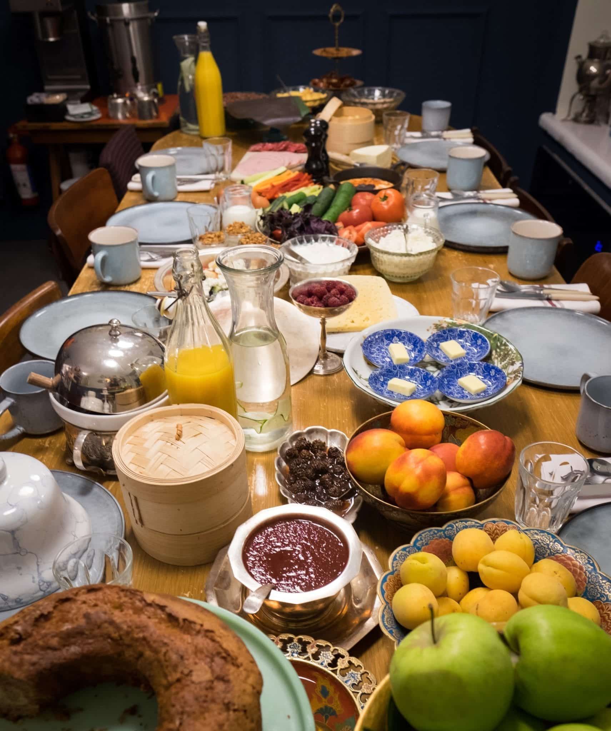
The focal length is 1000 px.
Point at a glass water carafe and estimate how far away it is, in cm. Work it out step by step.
Pixel: (258, 346)
Edges: (247, 246), (268, 449)
Size in the image = √((268 − 247)² + (449 − 246)²) = 204 px
Physical size ≈ 27.0 cm
Distance = focal length × physical size ÷ size in the image = 1000 × 27.0 ÷ 204 = 132.4 cm
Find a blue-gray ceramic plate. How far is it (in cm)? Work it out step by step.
Pixel: (78, 318)
Edges: (20, 339), (152, 297)
Size in the image = √((152 − 20)² + (339 − 297)²) = 139 px
Physical size ≈ 22.9 cm
Distance = focal length × physical size ÷ size in the image = 1000 × 22.9 ÷ 139 = 164.7 cm
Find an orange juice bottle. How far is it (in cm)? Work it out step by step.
Pixel: (198, 344)
Edges: (181, 249), (206, 403)
Size in the image = √((206 − 181)² + (403 − 249)²) = 156 px
Physical size ≈ 19.5 cm
Distance = focal length × physical size ÷ size in the image = 1000 × 19.5 ÷ 156 = 125.0 cm
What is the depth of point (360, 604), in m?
1.121
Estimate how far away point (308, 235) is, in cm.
180.0
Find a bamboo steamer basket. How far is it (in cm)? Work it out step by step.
Pixel: (183, 481)
Edges: (174, 406), (193, 564)
Size in the image = √((193 − 174)² + (564 − 406)²) = 159 px
Physical size ≈ 18.4 cm
Distance = focal length × physical size ÷ size in the image = 1000 × 18.4 ÷ 159 = 115.7 cm
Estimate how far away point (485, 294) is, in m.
1.602
